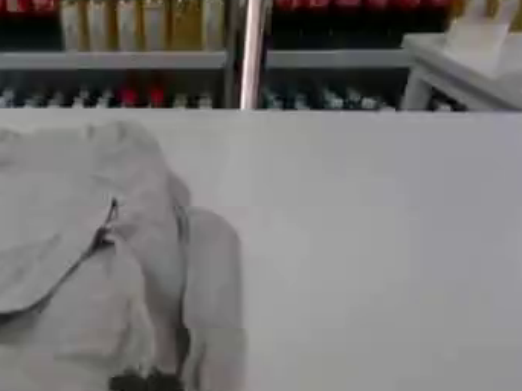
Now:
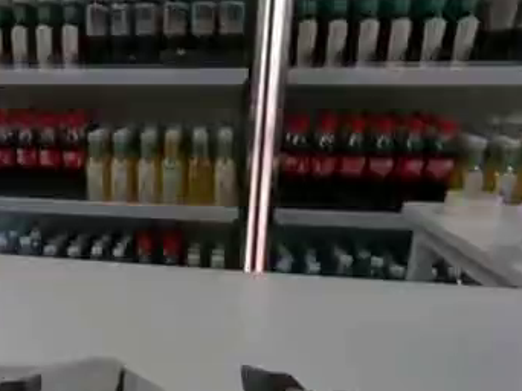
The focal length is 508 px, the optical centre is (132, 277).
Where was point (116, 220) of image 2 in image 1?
[96, 73]
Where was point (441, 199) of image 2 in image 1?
[442, 29]
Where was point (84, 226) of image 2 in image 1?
[62, 81]
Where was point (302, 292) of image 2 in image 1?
[322, 126]
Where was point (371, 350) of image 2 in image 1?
[402, 176]
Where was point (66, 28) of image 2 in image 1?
out of view
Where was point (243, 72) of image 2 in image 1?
out of view
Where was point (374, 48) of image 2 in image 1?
out of view
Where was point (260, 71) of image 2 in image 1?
out of view
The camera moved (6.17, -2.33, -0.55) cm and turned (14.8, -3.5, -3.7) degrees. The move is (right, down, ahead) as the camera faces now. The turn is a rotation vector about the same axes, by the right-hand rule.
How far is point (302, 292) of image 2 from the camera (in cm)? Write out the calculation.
In image 1: (322, 126)
Lens distortion: small
Corrected for the turn = (322, 126) rotated by (-14.8, 3.5, 3.7) degrees = (355, 273)
Shift in x = 355 - 302 = 53 px
Pixels from centre = 355 - 132 = 223 px
Depth = (focal length · move right - pixels from centre · move ahead) / shift = (508 · 6.17 - 223 · (-0.55)) / 53 = (3134.36 - (-122.65)) / 53 = 3257.01 / 53 = 61.5 cm
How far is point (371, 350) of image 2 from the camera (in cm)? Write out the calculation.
In image 1: (402, 176)
Lens distortion: small
Corrected for the turn = (402, 176) rotated by (-14.8, 3.5, 3.7) degrees = (441, 326)
Shift in x = 441 - 371 = 70 px
Pixels from centre = 441 - 132 = 309 px
Depth = (focal length · move right - pixels from centre · move ahead) / shift = (508 · 6.17 - 309 · (-0.55)) / 70 = (3134.36 - (-169.95)) / 70 = 3304.31 / 70 = 47.2 cm
